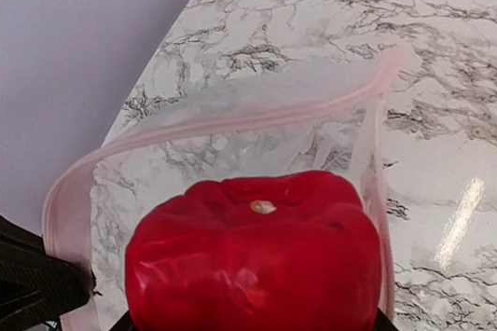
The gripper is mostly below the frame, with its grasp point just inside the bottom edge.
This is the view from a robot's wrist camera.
Q1. Should the end effector go left or right so it's aligned with the bag seen at x=310, y=117?
A1. Right.

Q2. How far does the red pepper sit from the gripper fingertips, in m? No need to be exact.
A2. 0.04 m.

